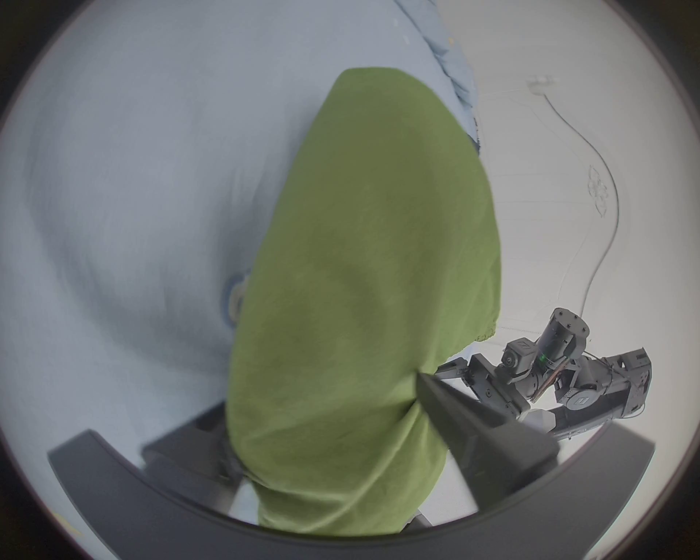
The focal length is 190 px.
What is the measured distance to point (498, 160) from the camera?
2.096 feet

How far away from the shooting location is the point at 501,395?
15.3cm

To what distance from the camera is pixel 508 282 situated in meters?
0.639

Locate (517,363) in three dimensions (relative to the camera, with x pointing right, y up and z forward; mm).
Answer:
(187, -93, 157)

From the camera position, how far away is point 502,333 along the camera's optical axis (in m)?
0.643

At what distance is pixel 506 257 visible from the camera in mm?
648

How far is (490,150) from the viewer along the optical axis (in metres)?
0.659

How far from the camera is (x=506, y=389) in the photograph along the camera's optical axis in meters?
0.153

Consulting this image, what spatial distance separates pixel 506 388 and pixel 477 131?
1131 mm

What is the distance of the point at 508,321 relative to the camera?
62.9cm

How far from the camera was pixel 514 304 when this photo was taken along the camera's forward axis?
616 mm

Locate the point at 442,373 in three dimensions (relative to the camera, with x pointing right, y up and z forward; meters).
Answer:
(0.127, -0.127, 0.228)

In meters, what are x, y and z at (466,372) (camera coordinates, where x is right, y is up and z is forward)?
(0.163, -0.128, 0.222)
